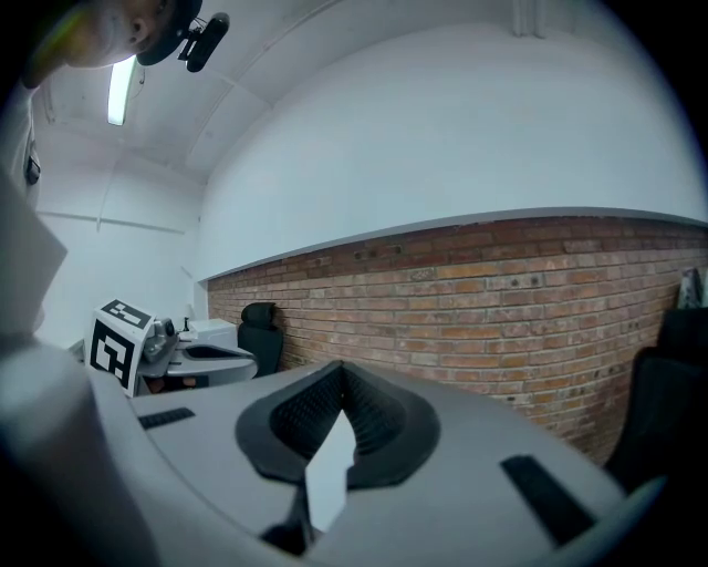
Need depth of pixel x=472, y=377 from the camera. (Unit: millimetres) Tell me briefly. From where the picture was taken, pixel x=472, y=377 is about 510 mm away.
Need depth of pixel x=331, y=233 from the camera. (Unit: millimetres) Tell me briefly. From where the picture was taken, pixel x=331, y=233 is about 672 mm away.
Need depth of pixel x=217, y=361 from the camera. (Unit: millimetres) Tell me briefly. From where the picture was taken, pixel x=217, y=361 is about 155 mm away.
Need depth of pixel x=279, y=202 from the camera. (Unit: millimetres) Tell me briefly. From where the picture was taken, pixel x=279, y=202 is about 851 mm away.
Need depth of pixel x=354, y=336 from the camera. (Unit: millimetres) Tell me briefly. From where the picture was taken, pixel x=354, y=336 is about 762 mm away.
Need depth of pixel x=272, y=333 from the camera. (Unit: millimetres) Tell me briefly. From where the picture was taken, pixel x=272, y=333 is about 875 mm away.
